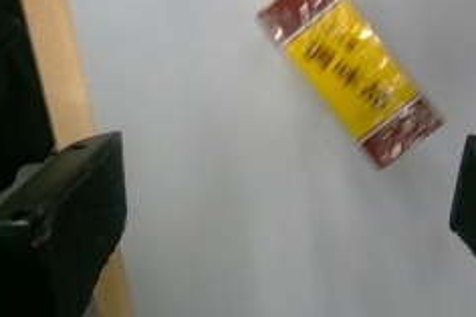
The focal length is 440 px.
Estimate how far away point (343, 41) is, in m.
0.124
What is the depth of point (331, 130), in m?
0.254
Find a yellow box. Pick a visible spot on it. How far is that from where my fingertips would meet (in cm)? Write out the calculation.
Where the fingertips would meet: pixel (280, 164), depth ≈ 11.2 cm
Yellow box: pixel (349, 65), depth ≈ 12.5 cm
Ahead = object depth − fingertip depth = 12.5 − 11.2 = 1.3 cm
Right of the fingertips ≈ 2.1 cm
Down from the fingertips ≈ -2.7 cm
Distance = √(ahead² + right² + down²) = √(1.3² + 2.1² + (-2.7)²) = 3.7 cm
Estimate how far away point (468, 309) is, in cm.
27.1
